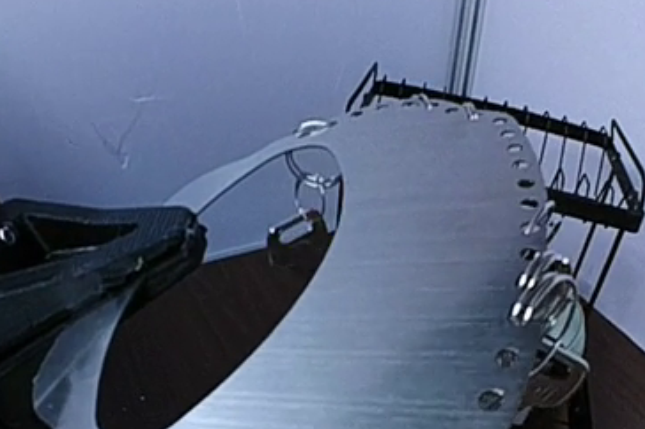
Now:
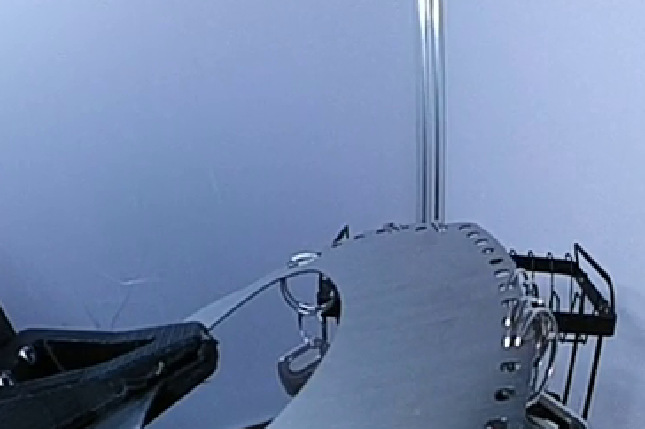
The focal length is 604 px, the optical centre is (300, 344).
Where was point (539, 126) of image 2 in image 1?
out of view
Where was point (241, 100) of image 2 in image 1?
out of view
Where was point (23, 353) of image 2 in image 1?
moved
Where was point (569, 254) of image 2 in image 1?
[605, 128]
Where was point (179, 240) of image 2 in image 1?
[196, 57]
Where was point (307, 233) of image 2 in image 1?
[332, 57]
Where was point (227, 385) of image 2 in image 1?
[236, 205]
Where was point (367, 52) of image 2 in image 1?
out of view
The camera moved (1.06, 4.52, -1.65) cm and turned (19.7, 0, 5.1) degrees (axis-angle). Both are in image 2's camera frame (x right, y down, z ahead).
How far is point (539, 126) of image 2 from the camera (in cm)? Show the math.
Match in image 1: out of view, so can't triangulate
Depth by eye: about 72.6 cm
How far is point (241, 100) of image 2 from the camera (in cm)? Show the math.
Match in image 1: out of view, so can't triangulate
Depth by eye: about 74.0 cm
